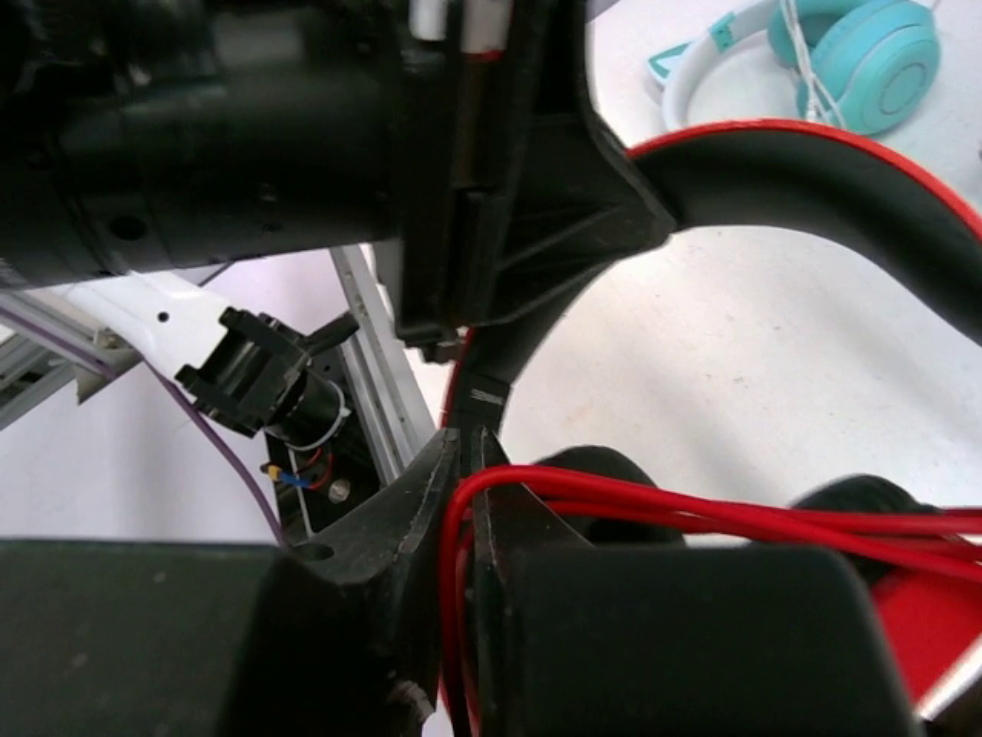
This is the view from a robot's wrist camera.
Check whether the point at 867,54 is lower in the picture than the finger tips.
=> no
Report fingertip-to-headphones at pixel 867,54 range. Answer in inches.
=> 16.1 in
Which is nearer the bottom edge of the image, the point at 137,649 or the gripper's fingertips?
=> the point at 137,649
